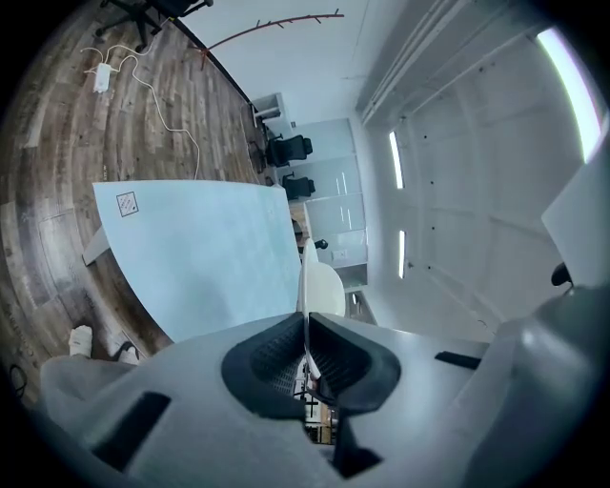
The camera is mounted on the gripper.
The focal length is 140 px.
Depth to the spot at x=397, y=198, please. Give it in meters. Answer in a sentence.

The spot at x=397, y=198 appears at a camera distance of 3.472 meters.

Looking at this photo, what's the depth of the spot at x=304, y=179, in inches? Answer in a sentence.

From where the picture was taken, the spot at x=304, y=179 is about 129.3 inches away.

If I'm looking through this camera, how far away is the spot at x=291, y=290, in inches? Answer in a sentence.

The camera sees the spot at x=291, y=290 at a depth of 34.8 inches.

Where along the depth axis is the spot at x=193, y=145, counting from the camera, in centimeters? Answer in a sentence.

In camera coordinates, the spot at x=193, y=145 has a depth of 97.4 centimeters.

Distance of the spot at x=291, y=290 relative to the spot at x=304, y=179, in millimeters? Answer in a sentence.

The segment joining the spot at x=304, y=179 and the spot at x=291, y=290 has a length of 3023 millimeters.

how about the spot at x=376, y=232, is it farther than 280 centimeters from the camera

yes

